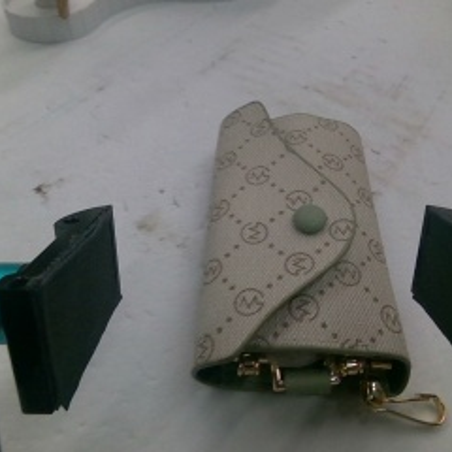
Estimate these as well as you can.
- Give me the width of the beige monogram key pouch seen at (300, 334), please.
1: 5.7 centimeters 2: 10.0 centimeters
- 1
